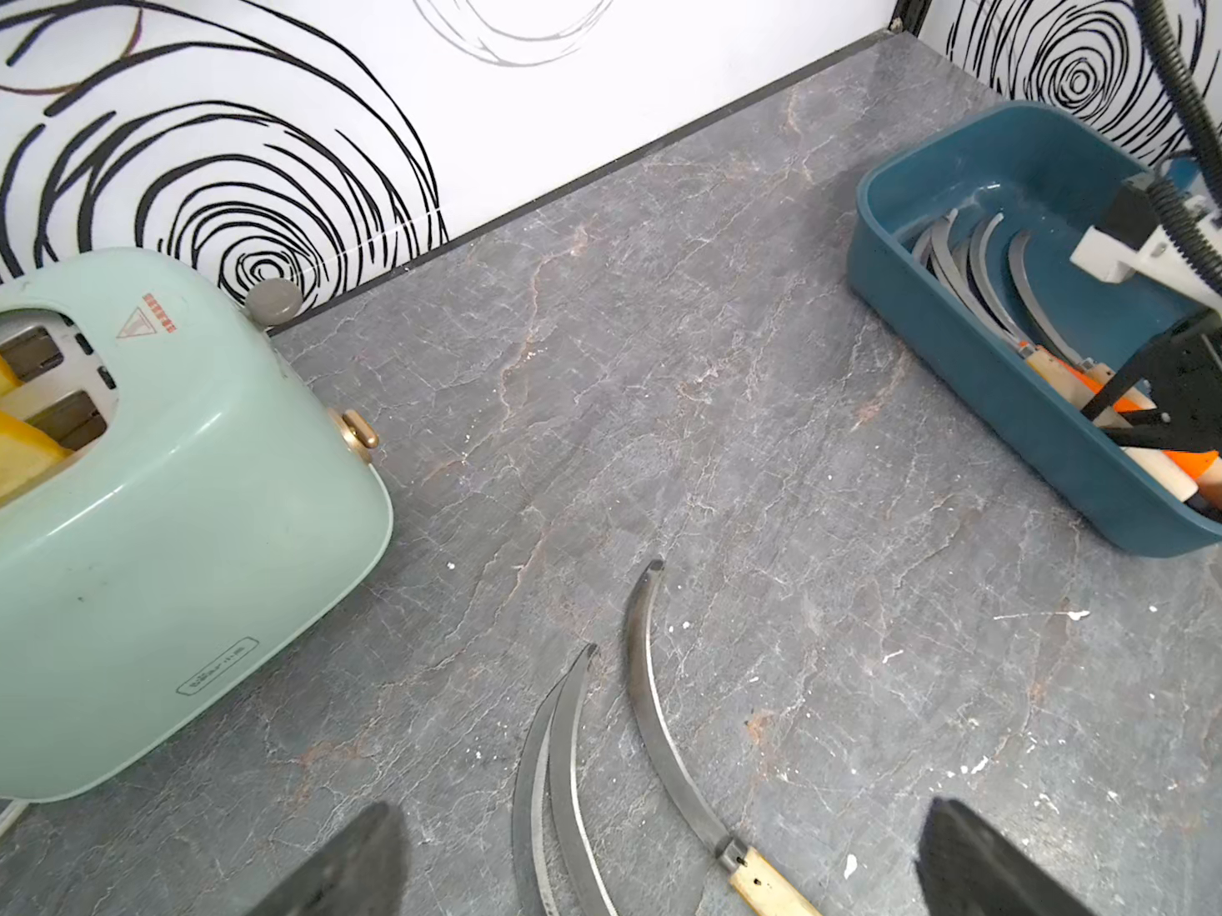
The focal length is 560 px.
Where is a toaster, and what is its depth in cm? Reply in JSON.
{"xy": [58, 633], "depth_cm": 21.8}
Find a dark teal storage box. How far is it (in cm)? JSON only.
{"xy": [1019, 161], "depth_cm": 51.2}
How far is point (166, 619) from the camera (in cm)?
25.1
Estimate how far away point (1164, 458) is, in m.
0.37
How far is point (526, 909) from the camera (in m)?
0.29
